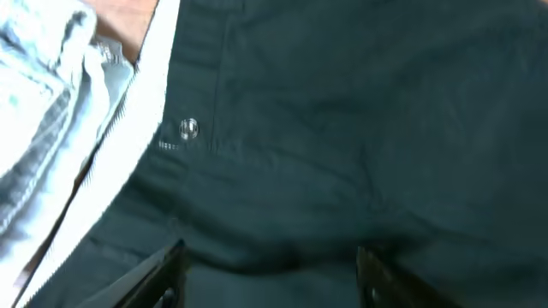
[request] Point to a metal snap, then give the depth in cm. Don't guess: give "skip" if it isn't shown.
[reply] column 189, row 129, 23 centimeters
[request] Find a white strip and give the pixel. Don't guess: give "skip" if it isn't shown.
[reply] column 128, row 146
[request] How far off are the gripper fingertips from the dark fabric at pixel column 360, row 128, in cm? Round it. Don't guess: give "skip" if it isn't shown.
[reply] Around 19 centimeters to the dark fabric at pixel column 360, row 128.
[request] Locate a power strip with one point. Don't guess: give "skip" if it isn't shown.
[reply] skip
